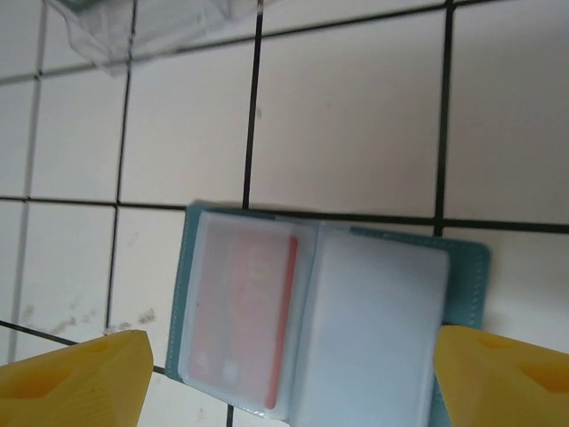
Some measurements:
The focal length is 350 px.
Q1. How big is the reddish card along its longest side (meters)?
A1. Around 0.085 m, longest side.

Q2. I want to know how far the card holder is from the camera. Measure in meters.
A2. 0.162 m from the camera.

Q3. Along the viewing direction, how far away is the reddish card (meters)?
A3. 0.180 m, roughly.

Q4. How far is it from the card holder at (328,321) over to the reddish card at (245,321) (meters)?
A4. It's about 0.044 m.

